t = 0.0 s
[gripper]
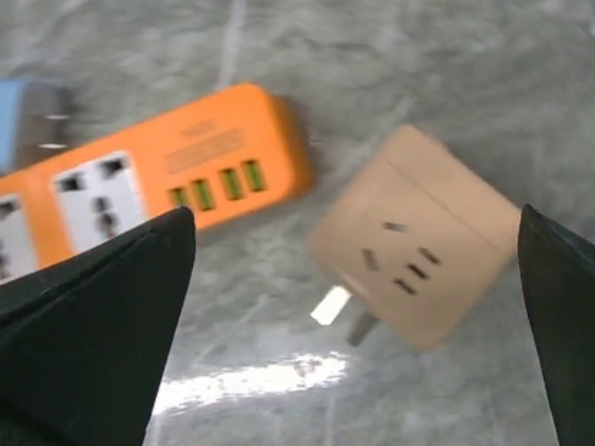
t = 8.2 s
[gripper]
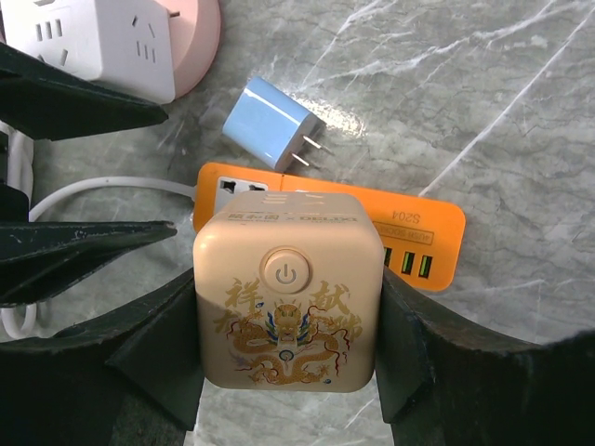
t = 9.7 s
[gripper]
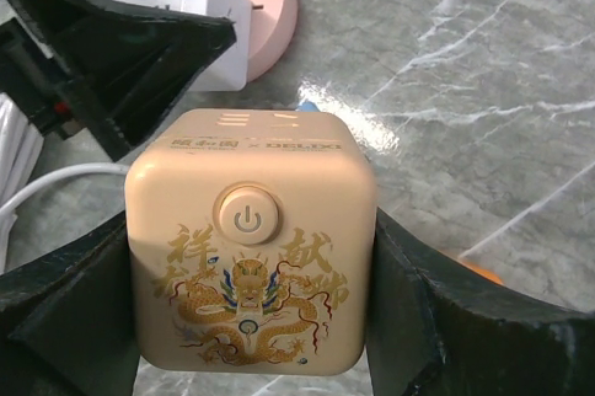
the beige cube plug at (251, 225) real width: 5.4 centimetres
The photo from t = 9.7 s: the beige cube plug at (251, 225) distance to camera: 10.4 centimetres
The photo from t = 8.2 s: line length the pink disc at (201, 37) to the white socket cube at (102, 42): 6.9 centimetres
